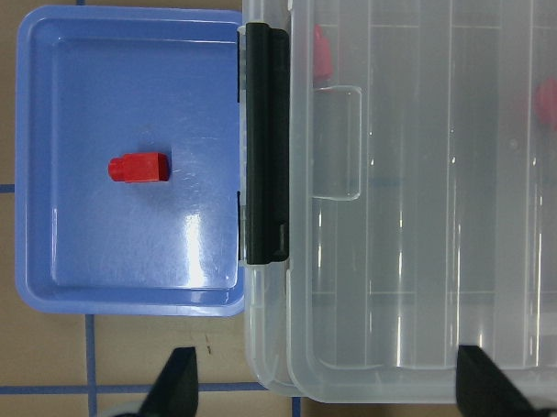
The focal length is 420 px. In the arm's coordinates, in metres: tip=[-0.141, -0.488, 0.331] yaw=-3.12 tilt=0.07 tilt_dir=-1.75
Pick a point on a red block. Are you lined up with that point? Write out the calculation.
Red block: at (139, 168)
Spot straight below the gripper: (303, 239)
Error right in the image ≈ -0.176 m
Error up in the image ≈ 0.083 m
Image right, in the arm's axes = (cos(yaw), sin(yaw)) = (cos(-3.12), sin(-3.12)) = (-1.000, -0.022)
Image up, in the arm's axes = (-sin(yaw), cos(yaw)) = (0.022, -1.000)
Move = error right * image right + error up * image up = -0.176 * (-1.000, -0.022) + 0.083 * (0.022, -1.000) = (0.178, -0.079) m
New position = tip + move = (-0.141, -0.488) + (0.178, -0.079) = (0.037, -0.567) m
Distance to move = sqrt(0.178^2 + (-0.079)^2) = 0.195 m
Lined up (within 0.02 m)? 0.195 >= 0.02, so no
